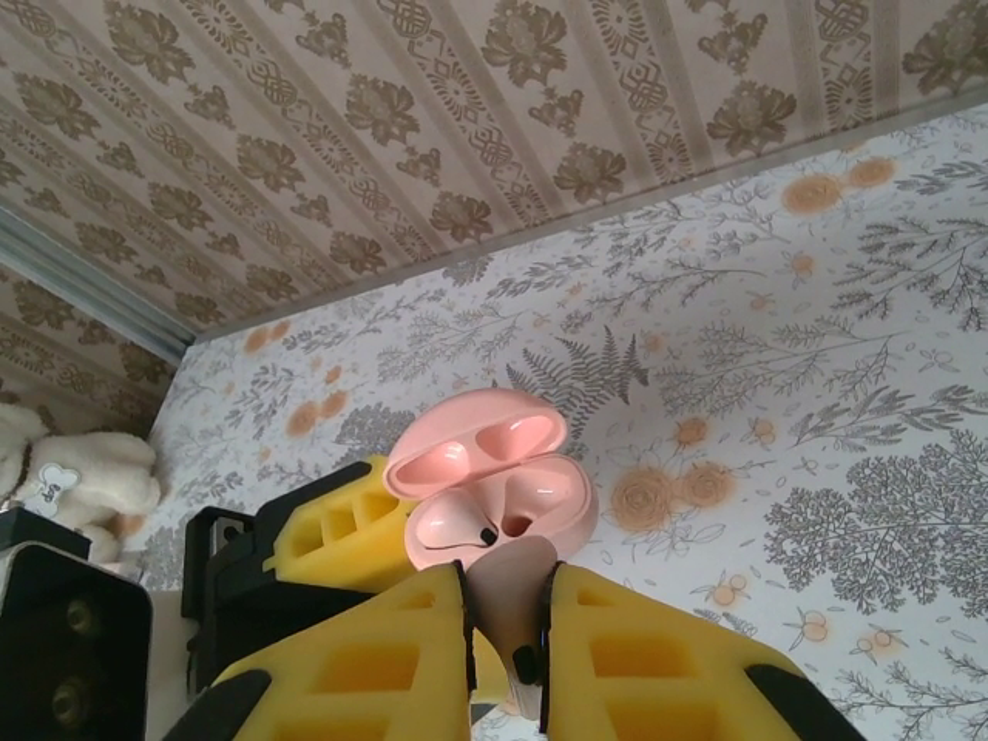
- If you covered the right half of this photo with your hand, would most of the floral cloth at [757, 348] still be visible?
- no
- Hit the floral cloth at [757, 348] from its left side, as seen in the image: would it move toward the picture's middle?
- no
